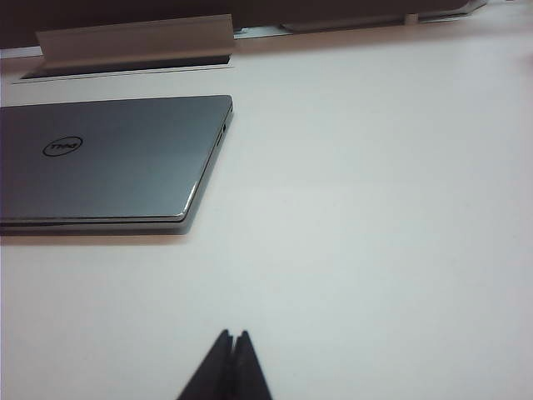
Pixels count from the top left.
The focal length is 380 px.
Input: Image-frame direction for moving the silver laptop into line with the gripper: left or right?
1: left
2: right
Output: 2: right
Input: Is the gripper located right or left of the oval logo in the camera view?
1: left
2: right
Output: 2: right
